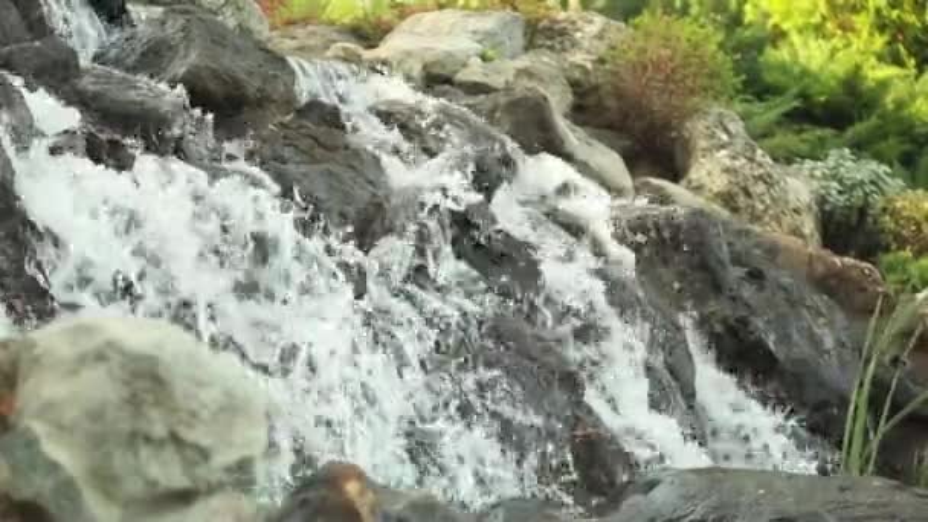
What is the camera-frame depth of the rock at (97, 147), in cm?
490.2
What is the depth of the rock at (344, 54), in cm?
1015.6
